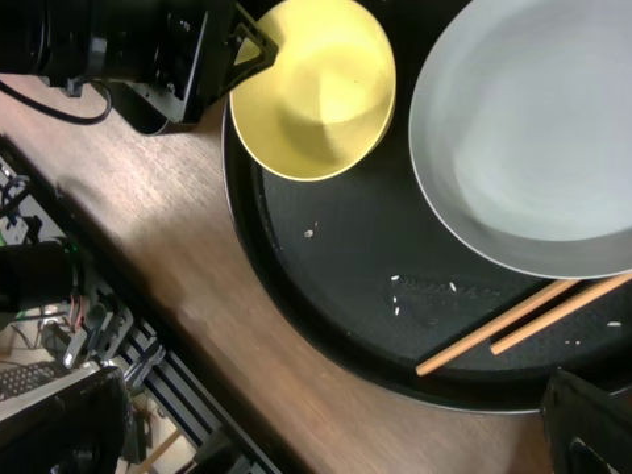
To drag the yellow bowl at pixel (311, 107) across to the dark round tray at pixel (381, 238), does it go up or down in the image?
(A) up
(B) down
B
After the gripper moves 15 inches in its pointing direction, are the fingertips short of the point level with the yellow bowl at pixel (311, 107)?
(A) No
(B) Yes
A
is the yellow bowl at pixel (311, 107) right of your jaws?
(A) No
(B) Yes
A
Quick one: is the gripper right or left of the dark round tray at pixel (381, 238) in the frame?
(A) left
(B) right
A
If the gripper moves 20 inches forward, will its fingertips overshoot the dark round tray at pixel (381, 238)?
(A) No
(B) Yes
B
